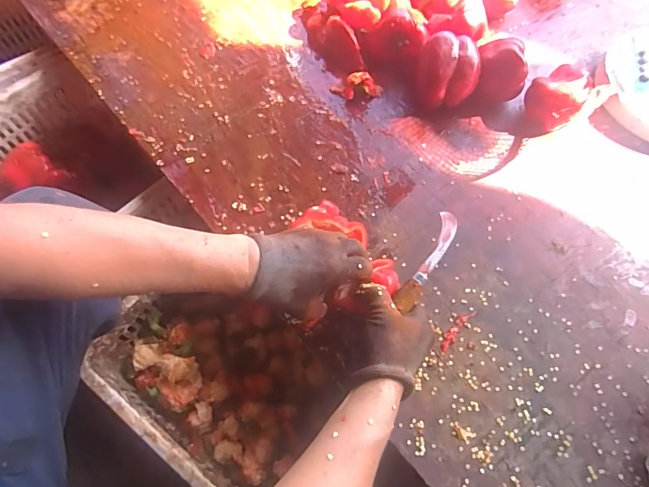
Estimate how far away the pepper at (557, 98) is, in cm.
61.7
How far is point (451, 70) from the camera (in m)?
0.584
